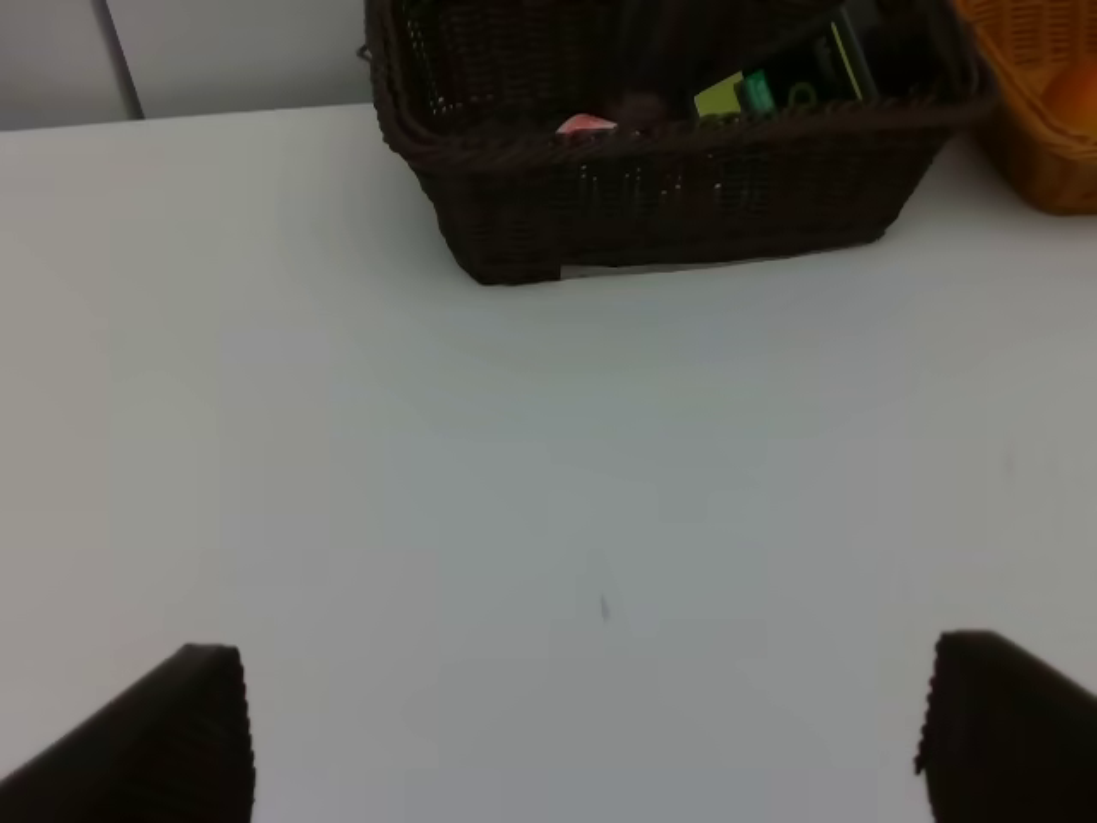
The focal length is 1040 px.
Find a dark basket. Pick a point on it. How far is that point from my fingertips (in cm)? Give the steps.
Where the fingertips would meet: pixel (586, 671), depth ≈ 12.4 cm
Dark basket: pixel (686, 191), depth ≈ 50.6 cm
Forward = object depth - fingertip depth = 50.6 - 12.4 = 38.2 cm
Right of the fingertips ≈ 5.9 cm
Down from the fingertips ≈ -14.0 cm
Distance = sqrt(forward^2 + right^2 + down^2) = sqrt(38.2^2 + 5.9^2 + (-14.0)^2) = 41.1 cm
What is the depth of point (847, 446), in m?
0.476
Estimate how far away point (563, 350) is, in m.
0.516
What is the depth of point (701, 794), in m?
0.372
